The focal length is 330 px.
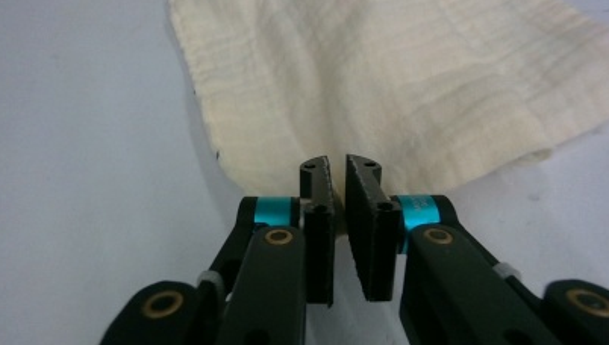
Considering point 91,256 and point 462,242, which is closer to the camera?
point 462,242

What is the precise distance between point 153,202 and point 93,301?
3.8 cm

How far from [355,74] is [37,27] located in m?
0.177

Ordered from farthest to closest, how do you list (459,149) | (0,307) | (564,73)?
(564,73) → (0,307) → (459,149)

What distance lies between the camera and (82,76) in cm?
15.6

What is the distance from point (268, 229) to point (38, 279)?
0.100 meters

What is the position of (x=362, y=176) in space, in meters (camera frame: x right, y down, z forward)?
(0.015, 0.001, 0.085)

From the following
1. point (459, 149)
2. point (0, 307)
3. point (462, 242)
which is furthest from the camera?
point (0, 307)

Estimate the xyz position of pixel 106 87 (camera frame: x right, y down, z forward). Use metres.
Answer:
(-0.092, -0.040, 0.151)

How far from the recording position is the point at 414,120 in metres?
0.098

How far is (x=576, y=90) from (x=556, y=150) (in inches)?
1.21

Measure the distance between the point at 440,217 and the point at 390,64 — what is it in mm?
64

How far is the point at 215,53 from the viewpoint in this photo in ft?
0.503

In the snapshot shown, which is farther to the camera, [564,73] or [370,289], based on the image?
[564,73]

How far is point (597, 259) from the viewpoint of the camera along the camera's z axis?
0.332 feet

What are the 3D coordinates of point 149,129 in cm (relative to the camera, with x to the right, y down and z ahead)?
(-6.5, -1.8, 13.8)

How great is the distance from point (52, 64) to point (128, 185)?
0.291ft

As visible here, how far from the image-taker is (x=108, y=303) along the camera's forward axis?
0.108 meters

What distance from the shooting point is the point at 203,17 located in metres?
0.165

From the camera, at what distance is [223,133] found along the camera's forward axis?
132 millimetres

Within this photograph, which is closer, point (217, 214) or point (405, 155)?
point (405, 155)

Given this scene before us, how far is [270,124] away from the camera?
13.2 cm

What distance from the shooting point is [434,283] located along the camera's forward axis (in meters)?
0.057
